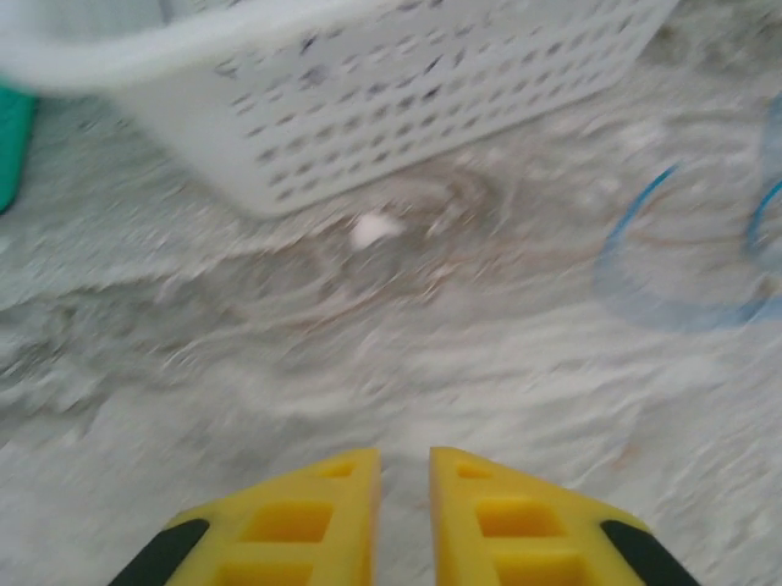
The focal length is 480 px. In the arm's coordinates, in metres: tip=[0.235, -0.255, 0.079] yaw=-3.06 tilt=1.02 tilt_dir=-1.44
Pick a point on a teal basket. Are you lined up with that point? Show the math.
Teal basket: pixel (12, 139)
Going straight down, the gripper lands at: (419, 520)
Gap right in the picture: about -0.212 m
Gap up in the picture: about 0.183 m
Picture right, in the arm's axes = (cos(yaw), sin(yaw)) = (cos(-3.06), sin(-3.06)) = (-0.997, -0.082)
Picture up, in the arm's axes = (-sin(yaw), cos(yaw)) = (0.082, -0.997)
Move = gap right * picture right + gap up * picture up = -0.212 * (-0.997, -0.082) + 0.183 * (0.082, -0.997) = (0.226, -0.165) m
Target = tip + move = (0.235, -0.255) + (0.226, -0.165) = (0.461, -0.420) m
Distance to move = sqrt(0.226^2 + (-0.165)^2) = 0.280 m
Lined up (within 0.02 m)? 0.280 >= 0.02, so no
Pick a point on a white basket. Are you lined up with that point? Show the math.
White basket: pixel (291, 100)
Going straight down, the gripper lands at: (419, 520)
Gap right in the picture: about -0.033 m
Gap up in the picture: about 0.107 m
Picture right, in the arm's axes = (cos(yaw), sin(yaw)) = (cos(-3.06), sin(-3.06)) = (-0.997, -0.082)
Picture up, in the arm's axes = (-sin(yaw), cos(yaw)) = (0.082, -0.997)
Move = gap right * picture right + gap up * picture up = -0.033 * (-0.997, -0.082) + 0.107 * (0.082, -0.997) = (0.042, -0.104) m
Target = tip + move = (0.235, -0.255) + (0.042, -0.104) = (0.277, -0.359) m
Distance to move = sqrt(0.042^2 + (-0.104)^2) = 0.112 m
Lined up (within 0.02 m)? 0.112 >= 0.02, so no
